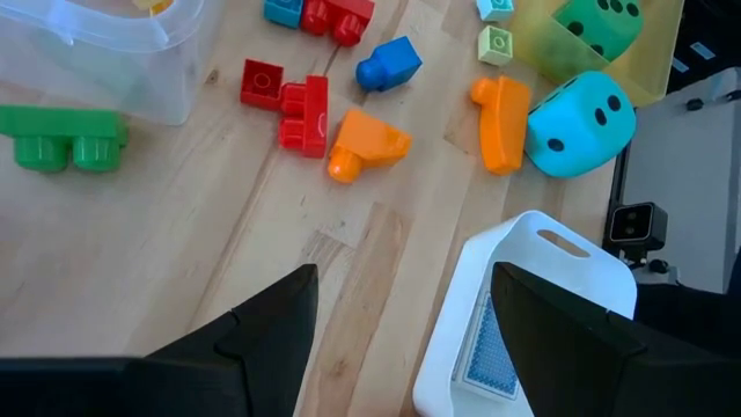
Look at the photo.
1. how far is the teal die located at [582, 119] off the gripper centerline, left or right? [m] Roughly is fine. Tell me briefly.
0.19 m right, roughly.
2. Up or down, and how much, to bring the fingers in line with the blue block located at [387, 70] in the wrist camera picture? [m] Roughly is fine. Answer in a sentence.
Offset is 0.06 m up.
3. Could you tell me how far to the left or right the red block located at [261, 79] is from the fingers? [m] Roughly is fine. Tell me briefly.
Estimate: 0.11 m left.
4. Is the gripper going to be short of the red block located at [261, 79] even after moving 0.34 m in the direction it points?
No.
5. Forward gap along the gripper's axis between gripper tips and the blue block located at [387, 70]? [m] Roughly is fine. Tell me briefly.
Approximately 0.27 m.
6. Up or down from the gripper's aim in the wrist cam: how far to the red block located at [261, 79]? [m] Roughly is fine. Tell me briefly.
Should be 0.05 m up.
